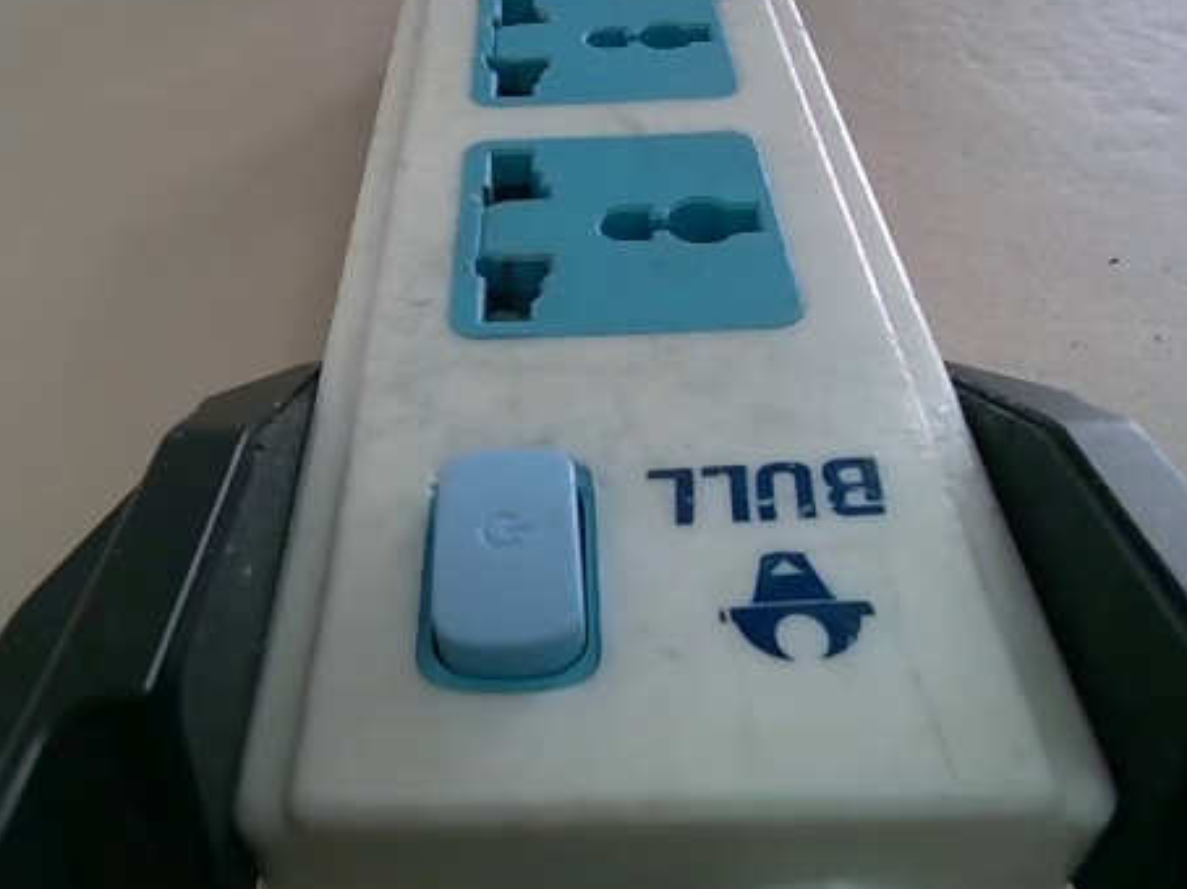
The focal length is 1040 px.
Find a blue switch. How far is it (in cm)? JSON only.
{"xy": [508, 568], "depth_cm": 7.1}
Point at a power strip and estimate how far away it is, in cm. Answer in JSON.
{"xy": [636, 422], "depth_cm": 8.4}
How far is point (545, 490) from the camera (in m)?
0.076
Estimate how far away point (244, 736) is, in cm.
6.7
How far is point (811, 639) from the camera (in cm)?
6.9
